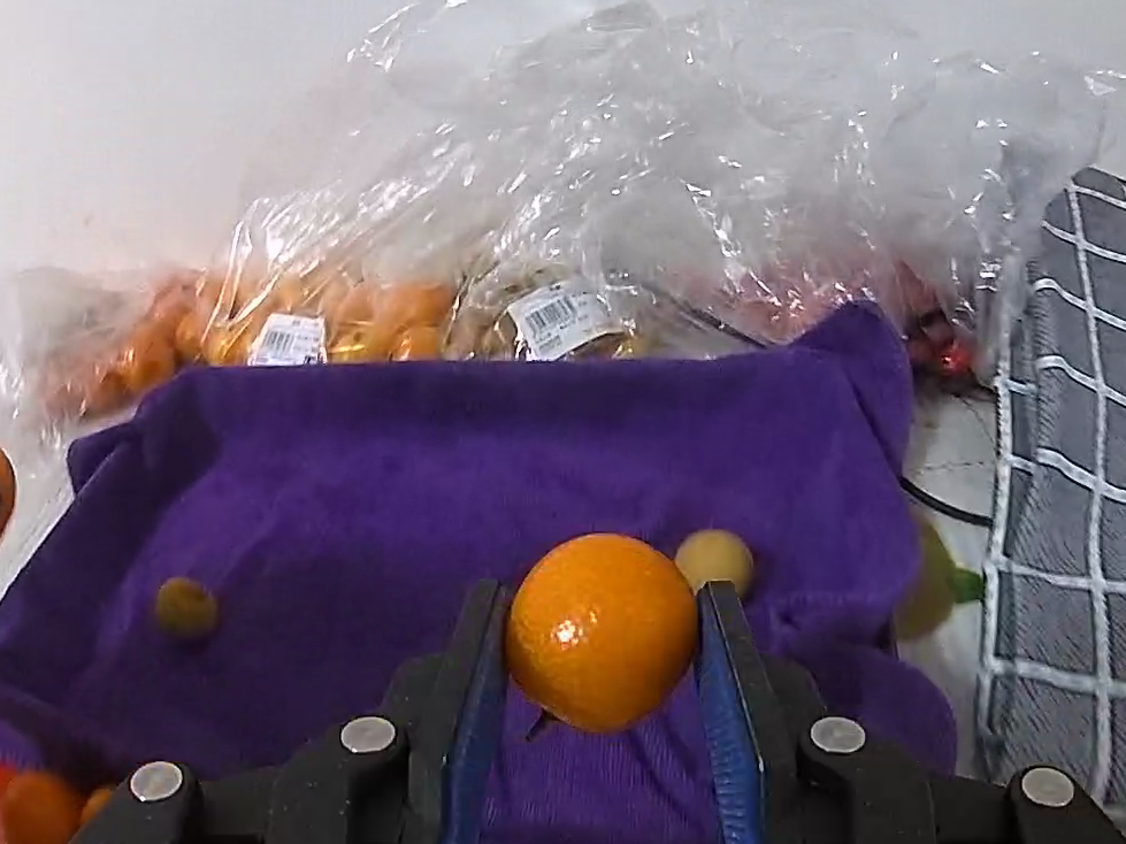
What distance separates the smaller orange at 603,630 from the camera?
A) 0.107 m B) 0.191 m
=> A)
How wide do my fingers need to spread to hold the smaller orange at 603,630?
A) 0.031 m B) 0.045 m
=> A)
